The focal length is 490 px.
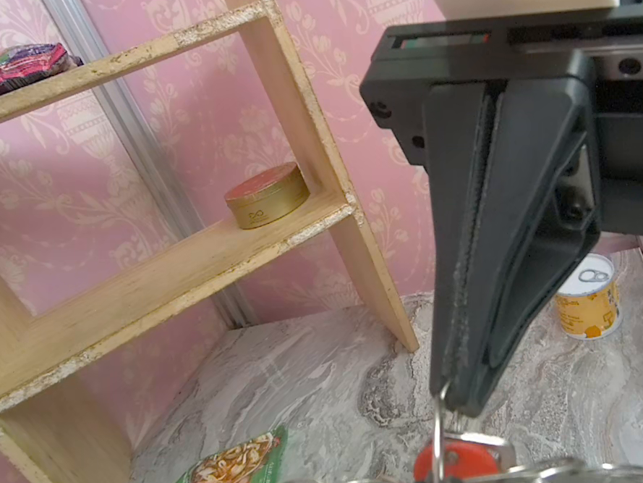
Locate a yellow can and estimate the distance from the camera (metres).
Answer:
(589, 298), 0.487 metres

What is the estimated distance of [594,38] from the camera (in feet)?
0.40

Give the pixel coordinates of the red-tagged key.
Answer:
[466, 459]

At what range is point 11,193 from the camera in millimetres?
731

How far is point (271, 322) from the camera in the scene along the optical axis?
906 mm

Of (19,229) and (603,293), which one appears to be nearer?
(603,293)

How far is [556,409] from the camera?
1.493ft

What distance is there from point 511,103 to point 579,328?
475mm

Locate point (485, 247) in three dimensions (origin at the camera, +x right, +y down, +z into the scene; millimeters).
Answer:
(41, 1, 116)

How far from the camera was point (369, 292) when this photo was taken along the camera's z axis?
0.71 meters

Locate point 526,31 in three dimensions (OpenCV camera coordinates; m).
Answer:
(0.060, -0.058, 0.131)

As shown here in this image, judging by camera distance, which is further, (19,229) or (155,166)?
(155,166)

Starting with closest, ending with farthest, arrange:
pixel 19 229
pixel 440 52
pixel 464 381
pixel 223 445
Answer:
1. pixel 464 381
2. pixel 440 52
3. pixel 223 445
4. pixel 19 229

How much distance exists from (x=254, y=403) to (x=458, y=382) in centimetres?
64.7

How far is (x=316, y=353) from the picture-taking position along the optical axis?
0.75 metres

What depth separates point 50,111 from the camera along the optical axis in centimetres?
79.1

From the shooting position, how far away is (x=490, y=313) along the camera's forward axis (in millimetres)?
114

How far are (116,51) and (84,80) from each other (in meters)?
0.40

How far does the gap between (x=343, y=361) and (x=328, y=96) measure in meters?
0.36
